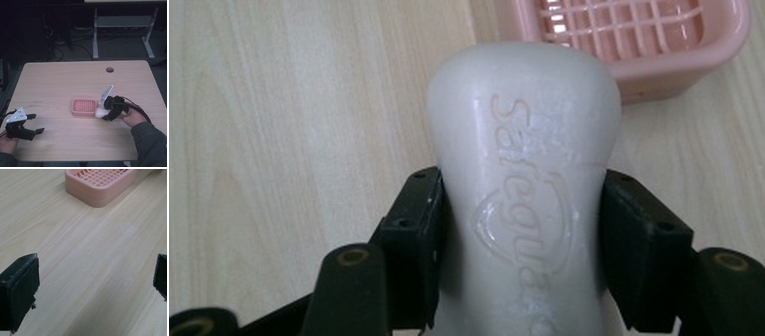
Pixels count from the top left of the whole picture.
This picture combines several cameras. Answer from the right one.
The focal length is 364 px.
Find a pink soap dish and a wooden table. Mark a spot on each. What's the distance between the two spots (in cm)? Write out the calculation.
Pink soap dish: at (639, 25), depth ~ 15.4 cm
Wooden table: at (279, 132), depth ~ 15.4 cm
Difference in the image plane ~ 16.0 cm
Depth difference = 15.4 - 15.4 = 0.0 cm
Straight-line distance = sqrt(difference in the image plane**2 + depth difference**2) = sqrt(16.0**2 + 0.0**2) = 16.0 cm
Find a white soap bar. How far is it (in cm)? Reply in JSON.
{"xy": [522, 176], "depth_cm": 7.1}
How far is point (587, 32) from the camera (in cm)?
15.5
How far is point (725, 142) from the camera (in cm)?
15.8
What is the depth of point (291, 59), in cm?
15.8
